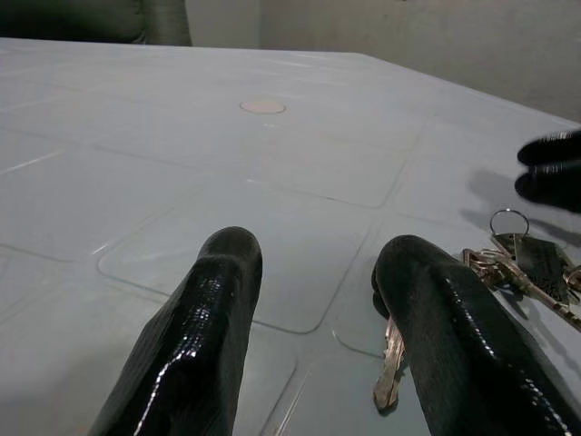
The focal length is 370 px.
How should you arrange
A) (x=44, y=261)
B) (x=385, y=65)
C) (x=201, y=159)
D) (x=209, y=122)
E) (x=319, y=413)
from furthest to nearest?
1. (x=385, y=65)
2. (x=209, y=122)
3. (x=201, y=159)
4. (x=44, y=261)
5. (x=319, y=413)

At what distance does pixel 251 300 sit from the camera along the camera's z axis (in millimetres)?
100

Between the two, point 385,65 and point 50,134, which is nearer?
point 50,134

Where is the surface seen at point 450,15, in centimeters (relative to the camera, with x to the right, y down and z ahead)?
(34.4, -44.8, 81.7)

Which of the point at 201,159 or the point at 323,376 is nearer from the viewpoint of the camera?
the point at 323,376

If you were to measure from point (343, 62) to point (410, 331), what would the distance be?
75.0 centimetres

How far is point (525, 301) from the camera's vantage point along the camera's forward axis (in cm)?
16.3

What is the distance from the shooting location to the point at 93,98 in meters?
0.352

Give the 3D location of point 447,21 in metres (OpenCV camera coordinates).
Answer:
(0.338, -0.438, 0.821)

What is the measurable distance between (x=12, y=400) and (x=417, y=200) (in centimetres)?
21.7

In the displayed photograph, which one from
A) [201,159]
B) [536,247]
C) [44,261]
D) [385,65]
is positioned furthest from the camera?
[385,65]

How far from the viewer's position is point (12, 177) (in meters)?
0.211

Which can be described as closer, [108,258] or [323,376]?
[323,376]

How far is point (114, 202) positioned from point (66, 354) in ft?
0.327

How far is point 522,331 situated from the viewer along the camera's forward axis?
62 millimetres

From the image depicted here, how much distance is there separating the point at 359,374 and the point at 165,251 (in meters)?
0.101

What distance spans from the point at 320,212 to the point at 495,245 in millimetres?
96

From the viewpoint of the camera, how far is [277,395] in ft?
0.379

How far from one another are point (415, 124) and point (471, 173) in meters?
0.117

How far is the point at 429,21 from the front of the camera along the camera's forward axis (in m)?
0.834

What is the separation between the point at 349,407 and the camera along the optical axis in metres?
0.114

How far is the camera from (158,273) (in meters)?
0.156

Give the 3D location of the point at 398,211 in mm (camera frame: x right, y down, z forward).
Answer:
(61, -3, 223)
